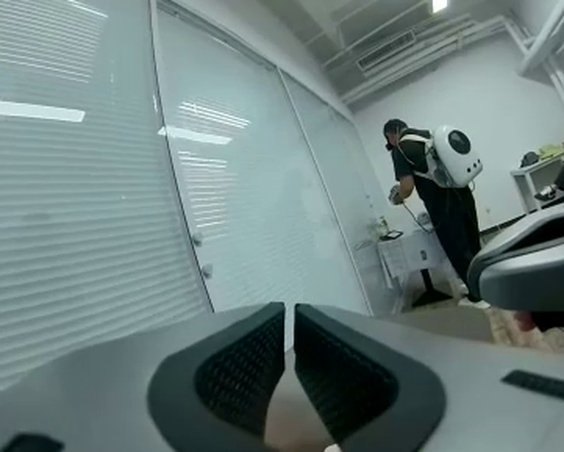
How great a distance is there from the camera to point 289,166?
130.3 cm

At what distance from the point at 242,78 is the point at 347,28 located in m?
2.512

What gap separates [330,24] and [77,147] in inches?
129.53

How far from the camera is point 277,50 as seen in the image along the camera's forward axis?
1734 millimetres

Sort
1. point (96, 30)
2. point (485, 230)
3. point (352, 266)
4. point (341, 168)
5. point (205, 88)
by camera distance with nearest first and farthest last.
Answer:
point (96, 30) → point (205, 88) → point (352, 266) → point (341, 168) → point (485, 230)

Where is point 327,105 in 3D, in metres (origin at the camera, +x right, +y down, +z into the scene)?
(0.523, -1.384, 2.458)

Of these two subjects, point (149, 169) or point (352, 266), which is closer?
point (149, 169)

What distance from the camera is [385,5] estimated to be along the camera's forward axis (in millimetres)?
2113

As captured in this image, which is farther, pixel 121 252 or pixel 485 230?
pixel 485 230

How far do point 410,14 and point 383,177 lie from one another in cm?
250.1

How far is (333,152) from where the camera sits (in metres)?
2.030

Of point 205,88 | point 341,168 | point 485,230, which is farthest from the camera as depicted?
point 485,230

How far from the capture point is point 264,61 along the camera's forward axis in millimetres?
1477

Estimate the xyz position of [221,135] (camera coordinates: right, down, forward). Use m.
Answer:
(-0.256, -0.370, 0.910)

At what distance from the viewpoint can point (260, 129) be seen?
116.2cm

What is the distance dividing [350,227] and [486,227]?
2699 millimetres

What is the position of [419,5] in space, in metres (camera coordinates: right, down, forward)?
(1.818, -2.834, 1.989)

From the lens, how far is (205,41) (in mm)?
986

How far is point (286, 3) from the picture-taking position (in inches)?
77.16

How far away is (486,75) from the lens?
8.032 feet

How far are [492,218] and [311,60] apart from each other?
3.471 m

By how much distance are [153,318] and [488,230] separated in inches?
159.22

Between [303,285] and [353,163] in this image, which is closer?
[303,285]
